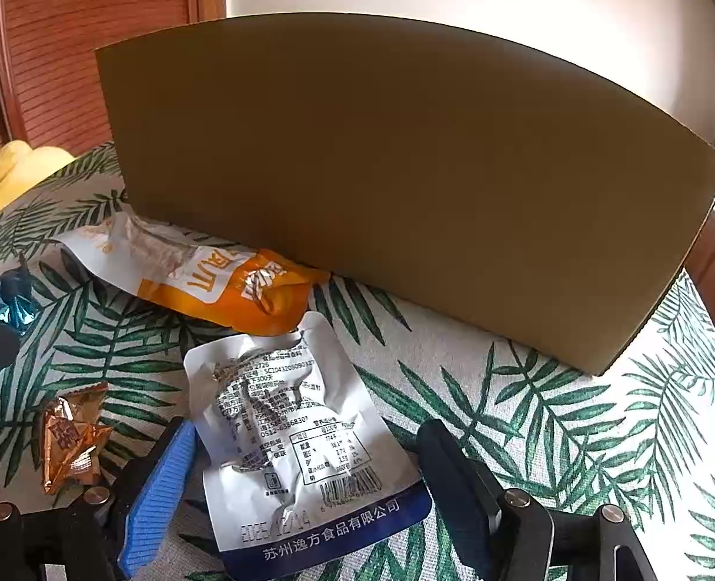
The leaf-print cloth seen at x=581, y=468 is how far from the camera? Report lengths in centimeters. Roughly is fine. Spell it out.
eleven centimetres
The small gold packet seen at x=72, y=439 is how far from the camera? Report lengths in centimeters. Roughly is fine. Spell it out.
eight centimetres
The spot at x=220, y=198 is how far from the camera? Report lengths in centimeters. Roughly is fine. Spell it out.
eighteen centimetres
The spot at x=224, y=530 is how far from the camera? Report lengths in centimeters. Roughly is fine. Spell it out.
eight centimetres
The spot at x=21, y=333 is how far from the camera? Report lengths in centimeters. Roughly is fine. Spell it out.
nine centimetres
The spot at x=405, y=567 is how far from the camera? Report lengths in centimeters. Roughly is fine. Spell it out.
nine centimetres
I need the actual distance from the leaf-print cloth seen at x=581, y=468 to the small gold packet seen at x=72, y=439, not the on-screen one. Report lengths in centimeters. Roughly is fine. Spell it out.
nineteen centimetres
